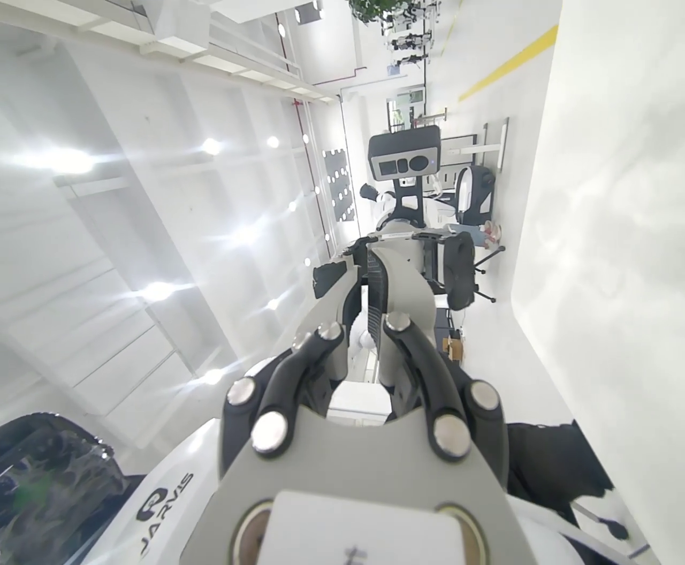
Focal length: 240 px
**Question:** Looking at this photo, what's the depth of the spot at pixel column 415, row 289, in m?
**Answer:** 0.098 metres

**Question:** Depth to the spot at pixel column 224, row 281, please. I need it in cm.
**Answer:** 398.2 centimetres

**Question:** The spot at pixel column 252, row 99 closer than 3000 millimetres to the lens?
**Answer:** no

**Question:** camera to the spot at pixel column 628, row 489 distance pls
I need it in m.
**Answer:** 0.240 metres

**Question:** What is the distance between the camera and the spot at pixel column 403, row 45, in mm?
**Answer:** 5340 millimetres

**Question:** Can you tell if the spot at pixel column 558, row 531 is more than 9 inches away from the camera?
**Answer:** yes

